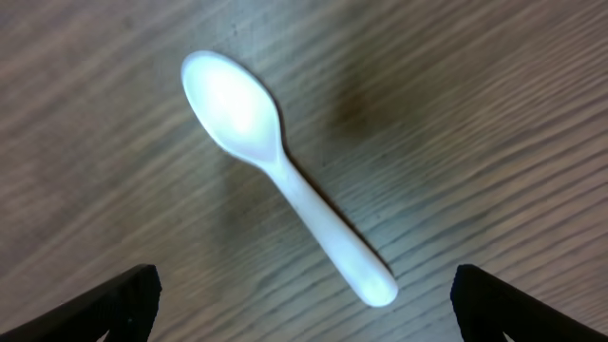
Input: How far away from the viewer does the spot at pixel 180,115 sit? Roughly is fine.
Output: 15 cm
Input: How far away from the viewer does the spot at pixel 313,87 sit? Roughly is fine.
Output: 14 cm
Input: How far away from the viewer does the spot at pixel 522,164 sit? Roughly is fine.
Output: 15 cm
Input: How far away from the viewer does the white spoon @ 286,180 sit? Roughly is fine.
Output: 15 cm
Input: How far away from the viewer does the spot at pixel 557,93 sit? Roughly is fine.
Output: 14 cm
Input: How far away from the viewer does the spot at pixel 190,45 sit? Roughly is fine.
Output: 14 cm
